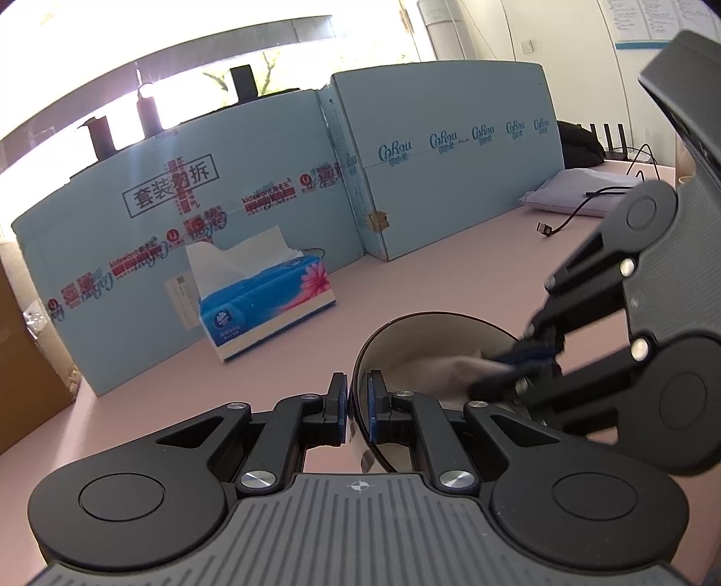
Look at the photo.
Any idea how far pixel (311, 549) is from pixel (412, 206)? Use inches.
The distance separating pixel (311, 549) and pixel (412, 206) is roughly 19.1 in.
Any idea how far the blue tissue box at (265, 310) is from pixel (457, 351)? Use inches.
The distance separating the blue tissue box at (265, 310) and pixel (457, 351) is roughly 9.6 in.
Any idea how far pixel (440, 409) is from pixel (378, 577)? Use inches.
The distance separating pixel (440, 409) and pixel (378, 577) is roughly 2.8 in.
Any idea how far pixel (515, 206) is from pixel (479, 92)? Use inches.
The distance separating pixel (515, 206) and pixel (479, 92) is roughly 8.6 in.
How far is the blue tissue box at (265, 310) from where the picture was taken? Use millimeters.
The distance from the camera to the blue tissue box at (265, 310) is 370 mm.
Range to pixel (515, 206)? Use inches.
In this image, the depth of pixel (515, 206) is roughly 22.1 in.
